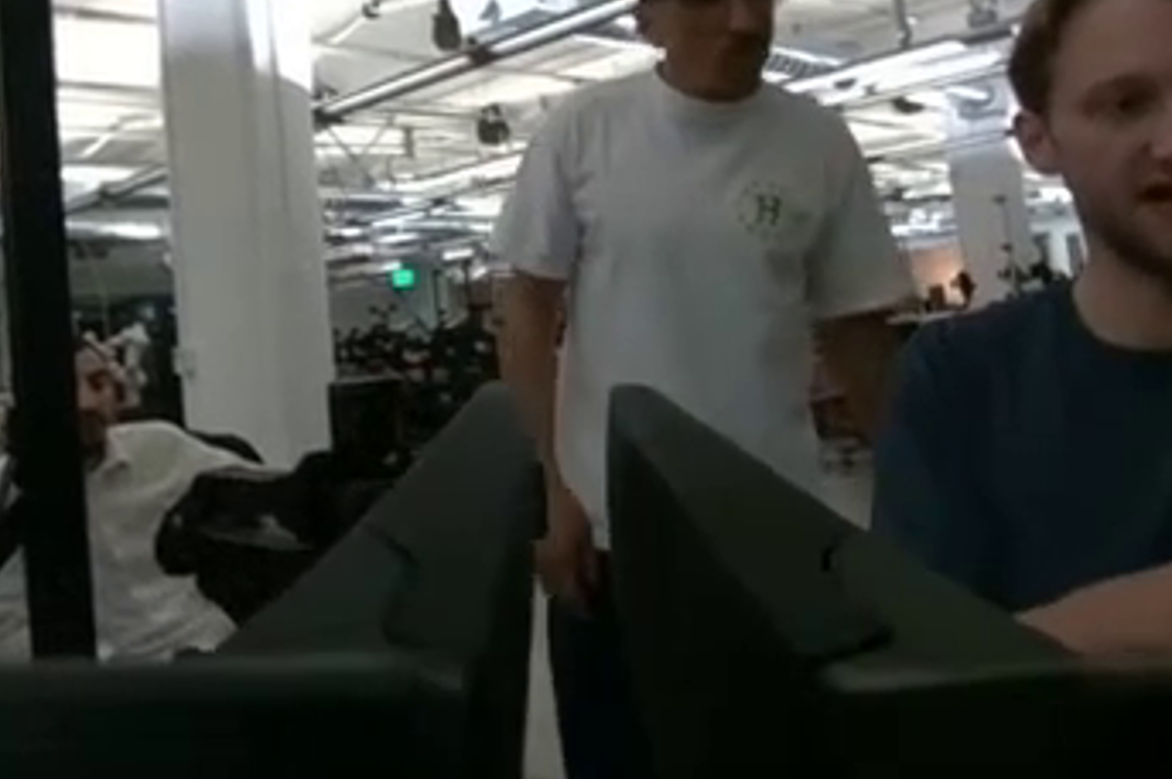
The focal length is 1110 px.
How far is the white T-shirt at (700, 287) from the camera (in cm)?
117.3
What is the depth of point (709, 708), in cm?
7.2
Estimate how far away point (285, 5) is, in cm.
363.0
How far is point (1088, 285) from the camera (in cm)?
71.6
